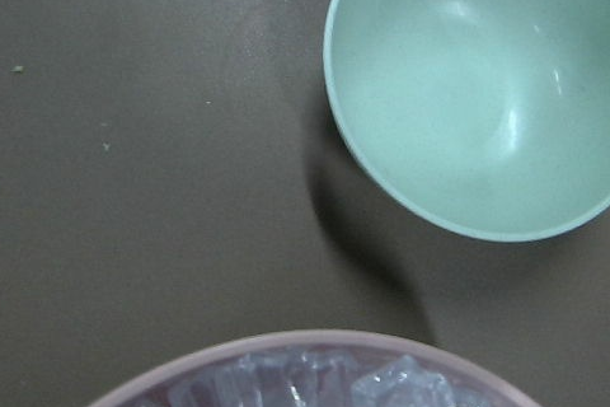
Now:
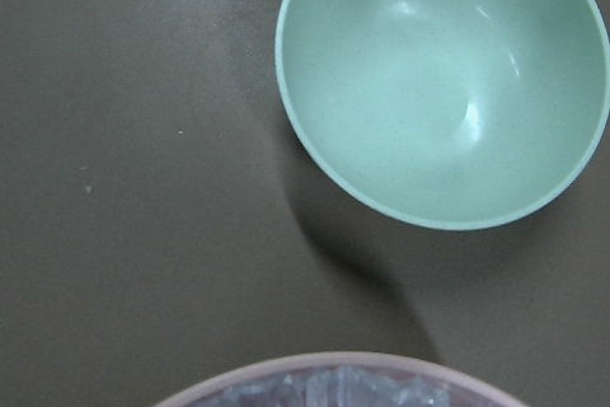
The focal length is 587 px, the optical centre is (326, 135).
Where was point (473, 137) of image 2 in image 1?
[504, 150]
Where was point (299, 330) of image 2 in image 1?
[302, 321]
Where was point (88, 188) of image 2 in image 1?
[106, 146]
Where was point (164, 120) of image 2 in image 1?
[193, 87]
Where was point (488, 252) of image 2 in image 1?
[503, 269]
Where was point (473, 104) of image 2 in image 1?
[508, 117]
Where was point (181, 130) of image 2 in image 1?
[209, 100]
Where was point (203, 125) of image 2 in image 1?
[233, 98]
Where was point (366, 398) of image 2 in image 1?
[377, 399]
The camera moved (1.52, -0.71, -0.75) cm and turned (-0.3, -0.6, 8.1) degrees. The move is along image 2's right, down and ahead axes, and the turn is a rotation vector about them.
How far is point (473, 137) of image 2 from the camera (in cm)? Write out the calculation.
In image 1: (504, 150)
Lens distortion: small
Without the rotation = (504, 150) rotated by (0.3, 0.6, -8.1) degrees = (511, 121)
Parallax in x = 511 - 473 = 38 px
Pixels from centre = 511 - 326 = 185 px
Depth = (focal length * move right - pixels from centre * move ahead) / parallax = (587 * 1.52 - 185 * (-0.75)) / 38 = (892.24 - (-138.75)) / 38 = 1030.99 / 38 = 27.1 cm
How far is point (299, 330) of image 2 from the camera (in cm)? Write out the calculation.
In image 1: (302, 321)
Lens distortion: small
Without the rotation = (302, 321) rotated by (0.3, 0.6, -8.1) degrees = (334, 319)
Parallax in x = 334 - 299 = 35 px
Pixels from centre = 334 - 326 = 8 px
Depth = (focal length * move right - pixels from centre * move ahead) / parallax = (587 * 1.52 - 8 * (-0.75)) / 35 = (892.24 - (-6)) / 35 = 898.24 / 35 = 25.7 cm
